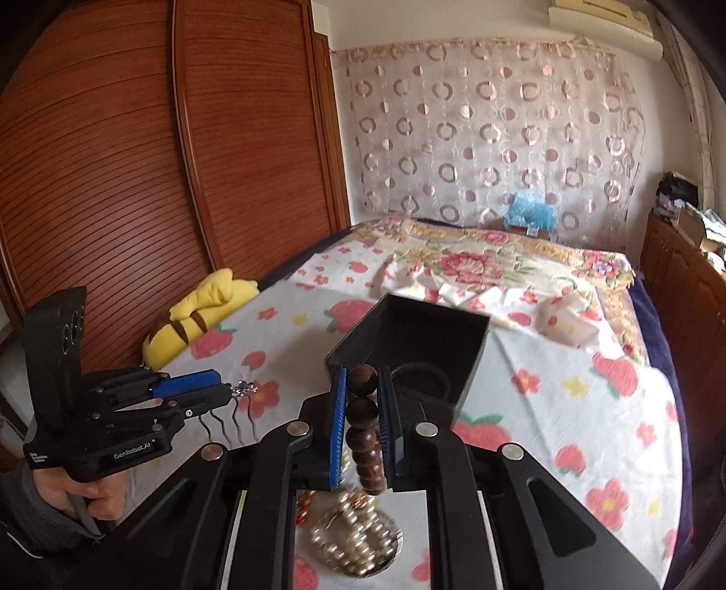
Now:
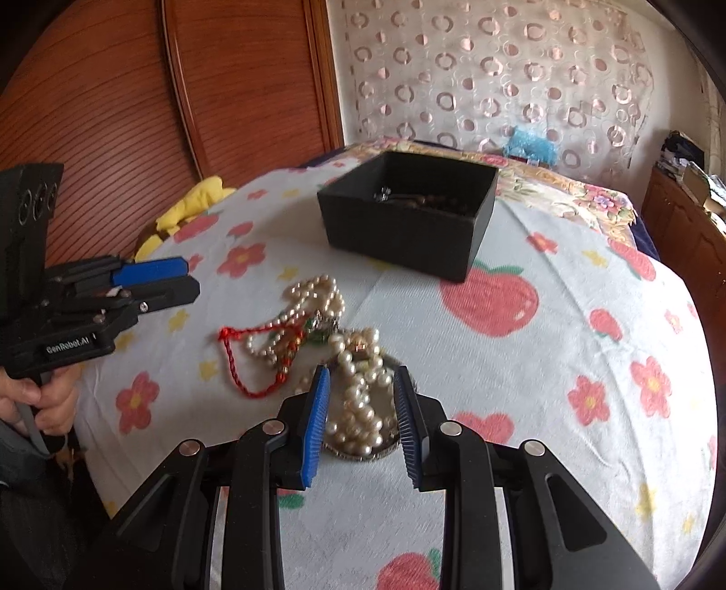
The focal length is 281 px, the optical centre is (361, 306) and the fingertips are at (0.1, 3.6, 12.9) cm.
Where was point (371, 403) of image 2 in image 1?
[367, 540]
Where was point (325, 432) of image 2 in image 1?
[334, 556]
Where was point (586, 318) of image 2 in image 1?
[552, 458]
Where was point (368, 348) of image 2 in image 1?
[365, 507]
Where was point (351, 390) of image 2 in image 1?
[352, 533]
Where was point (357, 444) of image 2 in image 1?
[356, 567]
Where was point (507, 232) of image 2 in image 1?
[495, 373]
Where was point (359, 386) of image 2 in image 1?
[358, 530]
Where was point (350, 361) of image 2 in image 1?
[351, 515]
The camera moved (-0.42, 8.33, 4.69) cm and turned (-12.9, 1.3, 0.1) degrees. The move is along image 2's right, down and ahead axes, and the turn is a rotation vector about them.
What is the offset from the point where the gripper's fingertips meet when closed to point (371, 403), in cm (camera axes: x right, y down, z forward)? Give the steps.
Same point in image 1: (367, 540)
Lens distortion: too large to triangulate
Estimated depth ≈ 13.3 cm
Right of the camera ≈ 0.5 cm
Down from the camera ≈ 4.8 cm
Offset = (right, down, depth) - fingertips = (0.5, 4.8, 13.3) - (0.1, 3.6, 12.9) = (0.4, 1.2, 0.4) cm
Between the fingers? maybe
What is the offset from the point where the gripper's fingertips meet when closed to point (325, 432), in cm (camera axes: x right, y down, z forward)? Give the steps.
Same point in image 1: (334, 556)
Lens distortion: too large to triangulate
Estimated depth ≈ 12.8 cm
Right of the camera ≈ -1.8 cm
Down from the camera ≈ 6.2 cm
Offset = (right, down, depth) - fingertips = (-1.8, 6.2, 12.8) - (0.1, 3.6, 12.9) = (-1.9, 2.6, -0.1) cm
Between the fingers? no
